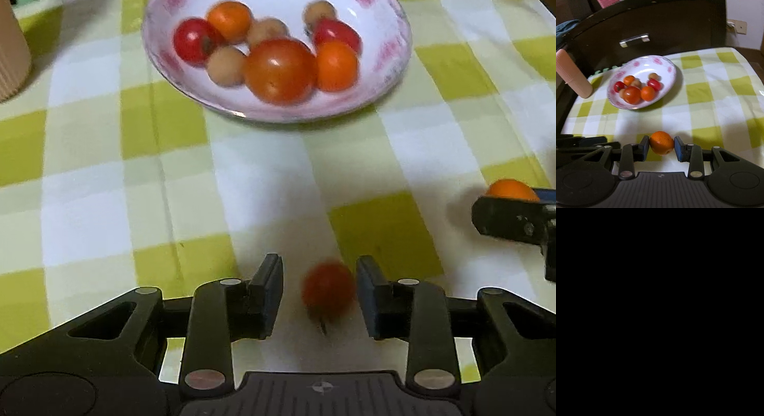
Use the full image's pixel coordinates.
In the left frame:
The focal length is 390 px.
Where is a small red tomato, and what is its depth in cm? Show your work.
Location: (329, 290)
Edges: (312, 267), (344, 316)
Apparent size = √((344 - 312)² + (316 - 267)²) = 59 px
True size ≈ 3.1 cm
Depth = focal length · true size / apparent size = 390 · 3.1 / 59 = 20.5 cm
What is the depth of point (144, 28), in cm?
21.9
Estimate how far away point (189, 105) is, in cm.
24.0
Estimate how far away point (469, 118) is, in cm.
27.3
